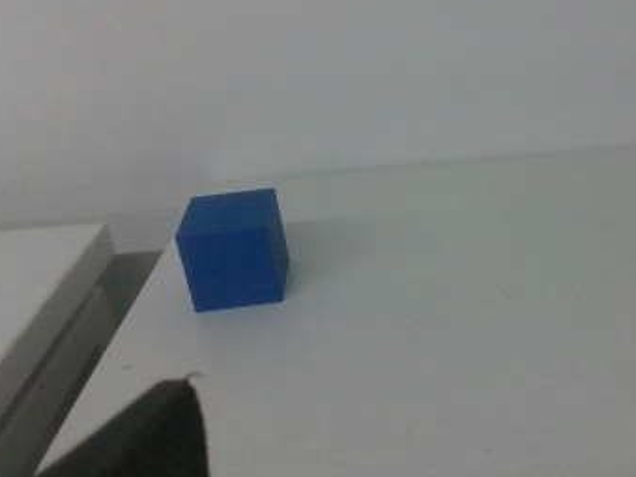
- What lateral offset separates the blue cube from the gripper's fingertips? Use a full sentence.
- To be in line with the blue cube, the fingertips should slide 11.5 cm left.
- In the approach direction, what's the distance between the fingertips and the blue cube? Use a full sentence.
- Ignoring sideways offset, the blue cube is ahead of the fingertips along the approach axis by 32.9 cm.
